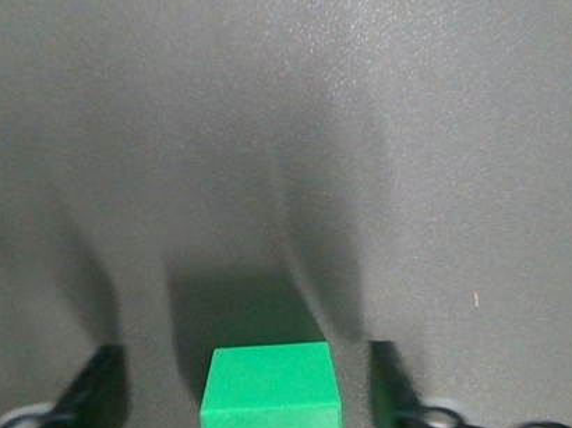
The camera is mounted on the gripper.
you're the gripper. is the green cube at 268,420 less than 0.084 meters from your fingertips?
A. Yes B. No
A. Yes
